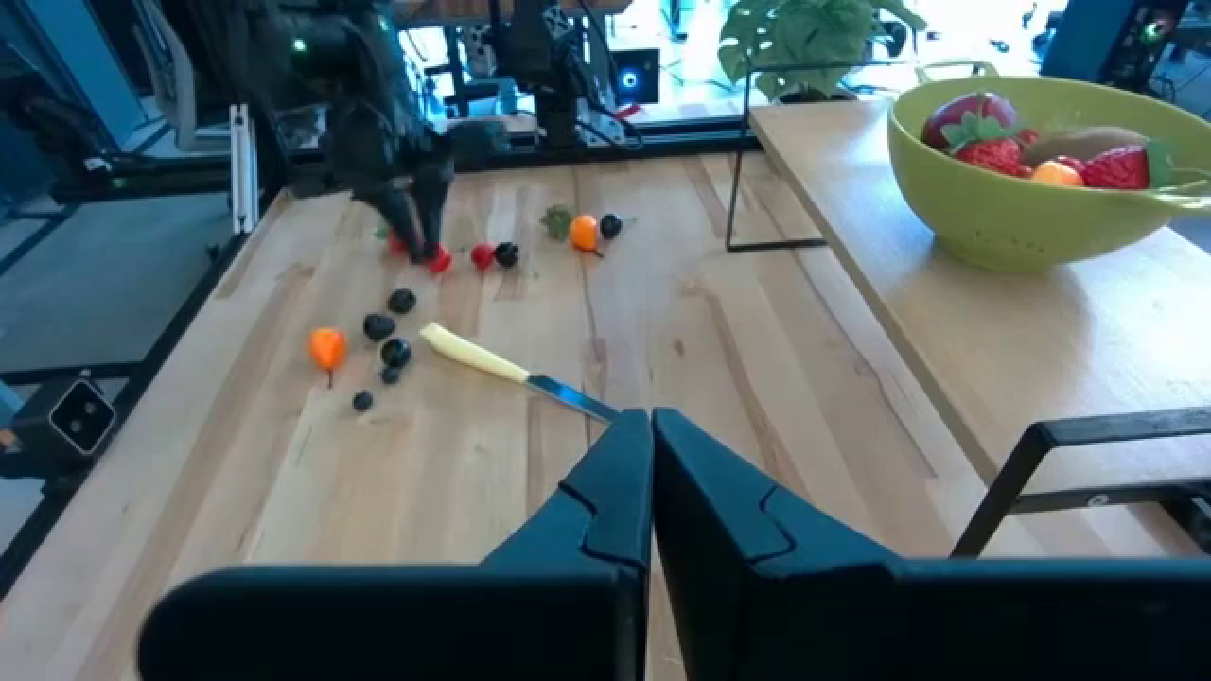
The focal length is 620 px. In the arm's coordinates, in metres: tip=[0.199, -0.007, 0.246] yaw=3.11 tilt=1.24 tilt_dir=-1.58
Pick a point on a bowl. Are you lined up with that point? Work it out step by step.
Bowl: at (1018, 226)
Where the gripper would land, going straight down: below the image
Gap right in the image ≈ 0.179 m
Gap up in the image ≈ 0.181 m
Image right, in the arm's axes = (cos(yaw), sin(yaw)) = (cos(3.11), sin(3.11)) = (-1.000, 0.032)
Image up, in the arm's axes = (-sin(yaw), cos(yaw)) = (-0.032, -1.000)
Move = gap right × image right + gap up × image up = 0.179 × (-1.000, 0.032) + 0.181 × (-0.032, -1.000) = (-0.185, -0.175) m
Goal = tip + move = (0.199, -0.007) + (-0.185, -0.175) = (0.014, -0.182) m
Length of the move = √((-0.185)² + (-0.175)²) = 0.255 m
Lined up (within 0.02 m)? 0.255 ≥ 0.02, so no
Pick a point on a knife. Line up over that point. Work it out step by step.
Knife: at (451, 347)
Where the gripper would land, going straight down: below the image
Gap right in the image ≈ -0.156 m
Gap up in the image ≈ 0.318 m
Image right, in the arm's axes = (cos(yaw), sin(yaw)) = (cos(3.11), sin(3.11)) = (-1.000, 0.032)
Image up, in the arm's axes = (-sin(yaw), cos(yaw)) = (-0.032, -1.000)
Move = gap right × image right + gap up × image up = -0.156 × (-1.000, 0.032) + 0.318 × (-0.032, -1.000) = (0.146, -0.323) m
Goal = tip + move = (0.199, -0.007) + (0.146, -0.323) = (0.345, -0.330) m
Length of the move = √(0.146² + (-0.323)²) = 0.354 m
Lined up already (within 0.02 m)? 0.354 ≥ 0.02, so no
